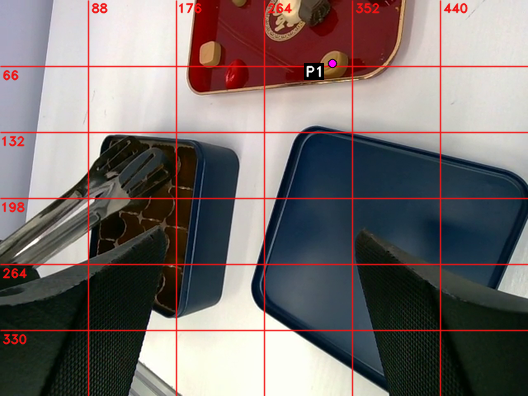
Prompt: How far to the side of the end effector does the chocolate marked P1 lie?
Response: Roughly 6.0 centimeters to the right.

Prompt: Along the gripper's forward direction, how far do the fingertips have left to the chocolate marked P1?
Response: 18.5 centimeters along the approach axis.

